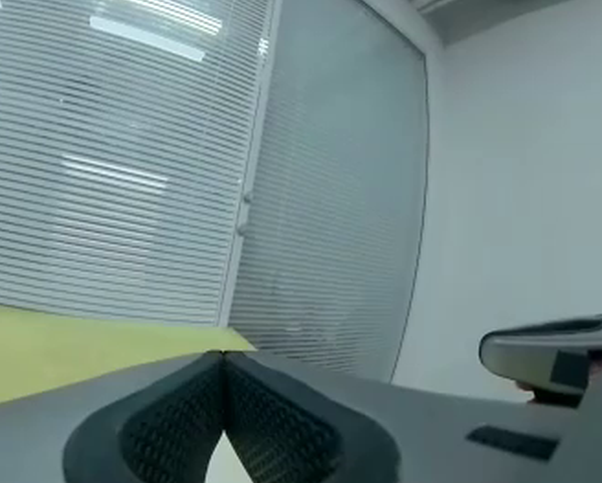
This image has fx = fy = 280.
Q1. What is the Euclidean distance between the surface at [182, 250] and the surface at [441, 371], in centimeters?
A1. Roughly 140.1 cm.

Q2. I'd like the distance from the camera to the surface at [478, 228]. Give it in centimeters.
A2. Estimated at 141.9 cm.

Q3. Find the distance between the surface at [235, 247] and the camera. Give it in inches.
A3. The camera is 33.0 in from the surface at [235, 247].

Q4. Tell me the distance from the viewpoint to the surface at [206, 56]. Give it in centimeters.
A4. About 73.2 cm.

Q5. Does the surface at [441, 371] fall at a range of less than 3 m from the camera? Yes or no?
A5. yes

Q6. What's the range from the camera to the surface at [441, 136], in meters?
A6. Approximately 1.631 m.

